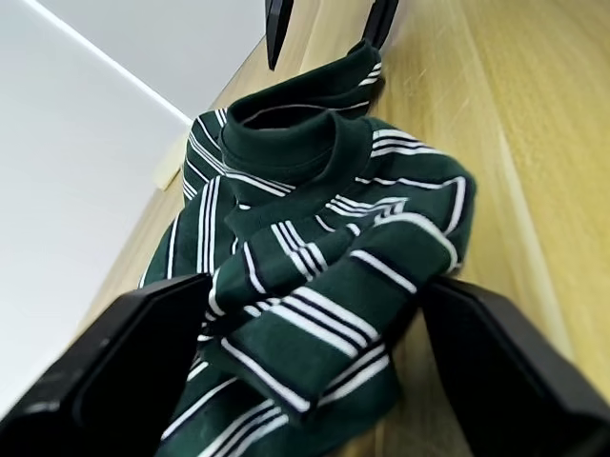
With point (495, 314) as zero, what's the depth of the striped cloth at (324, 248)?
55 millimeters
Checking: how far is point (54, 292) from my camera right now?
566 millimeters
Let me know the depth of point (562, 253).
86 millimeters
Tell me how far into the scene point (439, 155) sits, measured from the camera.
121 millimeters
Looking at this photo, what's the depth of point (306, 394)?
80 millimeters
